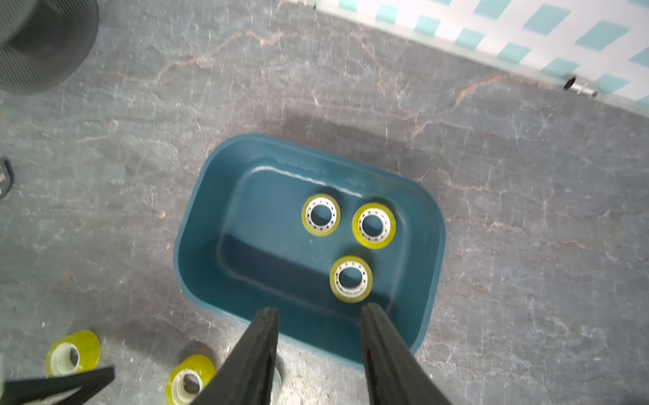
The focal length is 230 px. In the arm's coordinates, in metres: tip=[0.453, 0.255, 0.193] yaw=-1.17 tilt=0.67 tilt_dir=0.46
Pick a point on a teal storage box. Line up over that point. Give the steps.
Teal storage box: at (251, 262)
Going straight down, the gripper lands at: (327, 276)
Error right in the picture: about -0.092 m
Error up in the picture: about 0.014 m
Picture right, in the arm's axes = (cos(yaw), sin(yaw)) = (cos(-1.17), sin(-1.17)) = (0.390, -0.921)
Picture up, in the arm's axes = (-sin(yaw), cos(yaw)) = (0.921, 0.390)
Move = error right * picture right + error up * picture up = -0.092 * (0.390, -0.921) + 0.014 * (0.921, 0.390) = (-0.023, 0.090) m
New position = tip + move = (0.453, 0.255) + (-0.023, 0.090) = (0.430, 0.345) m
Distance to move = sqrt((-0.023)^2 + 0.090^2) = 0.093 m
Lined up to begin with (within 0.02 m)? 0.093 >= 0.02, so no
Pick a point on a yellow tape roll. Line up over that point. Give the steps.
Yellow tape roll: at (82, 342)
Going straight down, the gripper lands at: (327, 276)
Error right in the picture: about -0.284 m
Error up in the picture: about -0.072 m
Picture right, in the arm's axes = (cos(yaw), sin(yaw)) = (cos(-1.17), sin(-1.17)) = (0.390, -0.921)
Picture up, in the arm's axes = (-sin(yaw), cos(yaw)) = (0.921, 0.390)
Move = error right * picture right + error up * picture up = -0.284 * (0.390, -0.921) + (-0.072) * (0.921, 0.390) = (-0.177, 0.233) m
New position = tip + move = (0.453, 0.255) + (-0.177, 0.233) = (0.276, 0.488) m
Distance to move = sqrt((-0.177)^2 + 0.233^2) = 0.293 m
Lined up to begin with (within 0.02 m)? 0.293 >= 0.02, so no
